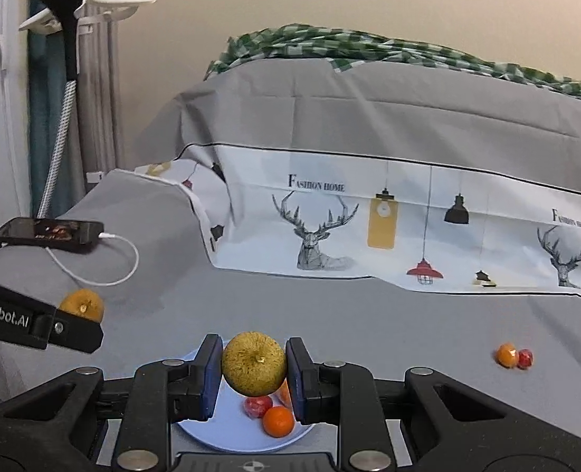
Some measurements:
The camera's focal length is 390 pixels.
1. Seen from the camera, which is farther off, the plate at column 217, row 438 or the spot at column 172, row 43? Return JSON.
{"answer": "spot at column 172, row 43"}
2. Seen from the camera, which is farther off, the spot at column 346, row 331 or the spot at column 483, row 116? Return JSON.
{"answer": "spot at column 483, row 116"}
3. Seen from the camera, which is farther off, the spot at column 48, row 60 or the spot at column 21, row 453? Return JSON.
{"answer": "spot at column 48, row 60"}
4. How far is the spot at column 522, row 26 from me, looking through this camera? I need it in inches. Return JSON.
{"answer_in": 31.1}
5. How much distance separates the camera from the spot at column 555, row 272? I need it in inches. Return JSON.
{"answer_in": 29.7}
